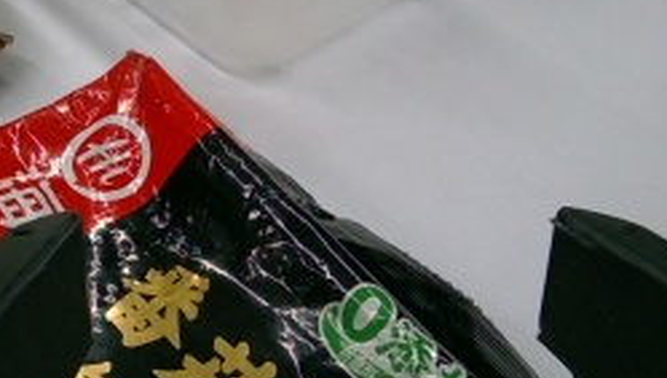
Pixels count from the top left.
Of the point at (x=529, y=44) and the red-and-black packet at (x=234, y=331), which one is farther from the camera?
point at (x=529, y=44)
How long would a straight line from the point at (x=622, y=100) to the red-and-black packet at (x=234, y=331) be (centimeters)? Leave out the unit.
18.6
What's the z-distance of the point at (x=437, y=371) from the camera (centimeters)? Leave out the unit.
12.4
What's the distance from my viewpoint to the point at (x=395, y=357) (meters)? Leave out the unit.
0.125
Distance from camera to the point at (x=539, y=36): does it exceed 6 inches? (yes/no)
Yes.
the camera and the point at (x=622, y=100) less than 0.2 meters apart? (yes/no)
No.
